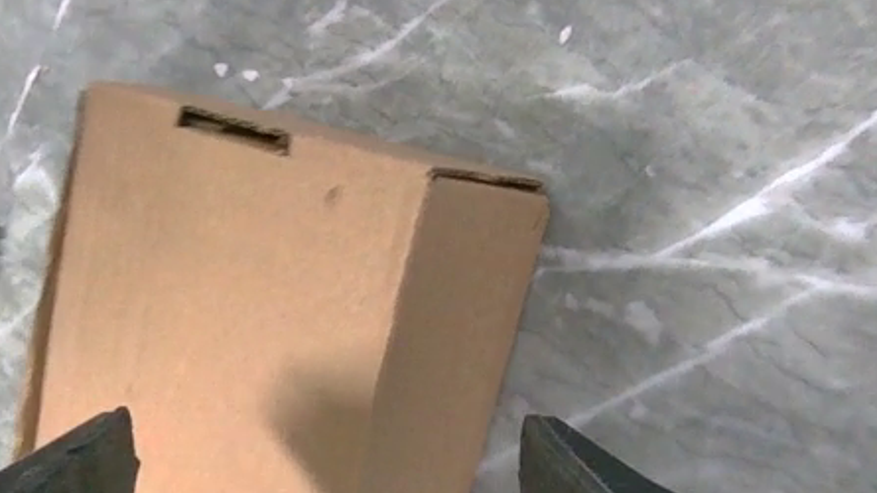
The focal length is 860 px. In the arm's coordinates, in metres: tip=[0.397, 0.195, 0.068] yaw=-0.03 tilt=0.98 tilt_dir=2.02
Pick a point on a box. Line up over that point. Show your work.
Box: at (294, 261)
Spot straight below the gripper: (351, 429)
Error right in the picture ~ -0.012 m
Error up in the picture ~ 0.031 m
Picture right, in the arm's axes = (cos(yaw), sin(yaw)) = (cos(-0.03), sin(-0.03)) = (1.000, -0.030)
Picture up, in the arm's axes = (-sin(yaw), cos(yaw)) = (0.030, 1.000)
Move = error right * picture right + error up * picture up = -0.012 * (1.000, -0.030) + 0.031 * (0.030, 1.000) = (-0.011, 0.031) m
New position = tip + move = (0.397, 0.195) + (-0.011, 0.031) = (0.386, 0.226) m
Length of the move = sqrt((-0.011)**2 + 0.031**2) = 0.033 m
Already lined up (within 0.02 m)? 0.033 >= 0.02, so no
